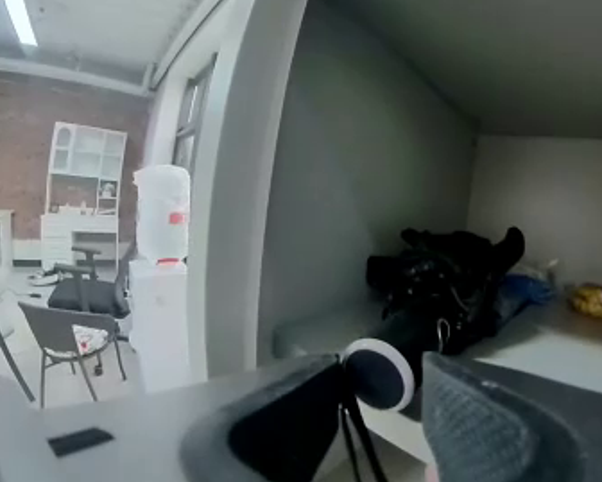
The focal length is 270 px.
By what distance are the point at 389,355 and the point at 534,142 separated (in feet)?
1.325

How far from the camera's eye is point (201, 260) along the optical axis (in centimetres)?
12.1

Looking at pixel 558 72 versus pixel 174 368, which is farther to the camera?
pixel 174 368

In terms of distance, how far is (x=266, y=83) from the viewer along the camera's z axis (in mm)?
113

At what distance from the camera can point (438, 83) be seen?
0.774 feet

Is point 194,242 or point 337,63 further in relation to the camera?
point 337,63

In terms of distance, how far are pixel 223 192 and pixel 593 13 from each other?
231 mm

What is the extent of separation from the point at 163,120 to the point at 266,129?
147.19 inches

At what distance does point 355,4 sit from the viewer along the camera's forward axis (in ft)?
0.492

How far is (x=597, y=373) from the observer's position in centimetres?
10.5

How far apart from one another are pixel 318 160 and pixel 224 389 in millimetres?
145

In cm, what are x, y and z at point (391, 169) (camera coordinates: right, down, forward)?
(8.0, -6.5, 22.9)

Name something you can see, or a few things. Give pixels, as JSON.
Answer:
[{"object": "black folded umbrella", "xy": [439, 276]}]

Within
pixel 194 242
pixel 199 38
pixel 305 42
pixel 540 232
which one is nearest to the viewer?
pixel 194 242

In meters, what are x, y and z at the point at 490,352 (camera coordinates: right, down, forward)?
(0.130, 0.084, 0.156)

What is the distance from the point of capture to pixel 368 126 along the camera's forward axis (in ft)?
0.657

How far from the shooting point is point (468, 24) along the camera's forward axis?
131 millimetres

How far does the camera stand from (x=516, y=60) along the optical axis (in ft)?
0.479
